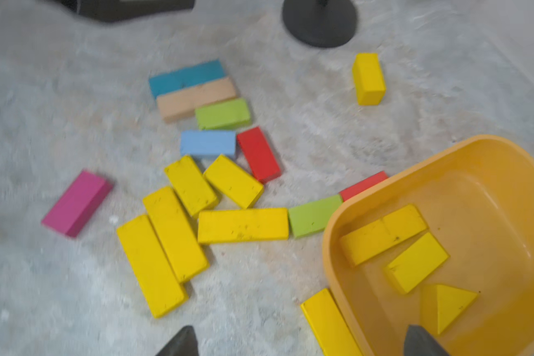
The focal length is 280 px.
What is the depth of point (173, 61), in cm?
38.2
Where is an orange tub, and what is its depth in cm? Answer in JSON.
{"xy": [516, 238], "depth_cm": 31.3}
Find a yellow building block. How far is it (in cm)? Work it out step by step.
Pixel: (164, 291)
Opposite edges: (128, 222), (172, 309)
Apparent size = sqrt((172 - 128)**2 + (309 - 222)**2) = 97 px
Actual size ~ 9.3 cm
Distance = focal length * actual size / apparent size = 280 * 9.3 / 97 = 26.8 cm
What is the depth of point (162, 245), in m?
0.27
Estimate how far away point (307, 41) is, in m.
0.41
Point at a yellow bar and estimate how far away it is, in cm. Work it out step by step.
Pixel: (186, 257)
Opposite edges: (155, 192), (194, 275)
Apparent size = sqrt((194 - 155)**2 + (275 - 192)**2) = 92 px
Actual size ~ 9.3 cm
Distance = focal length * actual size / apparent size = 280 * 9.3 / 92 = 28.3 cm
